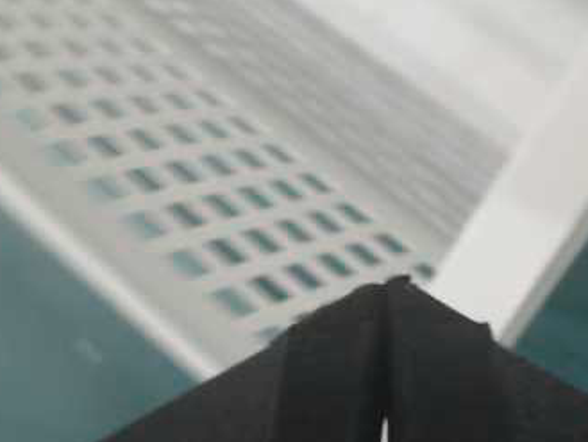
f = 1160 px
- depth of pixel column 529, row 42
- Approx. 32.9 cm
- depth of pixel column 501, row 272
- Approx. 21.7 cm
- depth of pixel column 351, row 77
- Approx. 35.9 cm
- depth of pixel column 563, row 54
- Approx. 32.4 cm
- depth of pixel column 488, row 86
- Approx. 33.7 cm
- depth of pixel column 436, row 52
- Approx. 34.4 cm
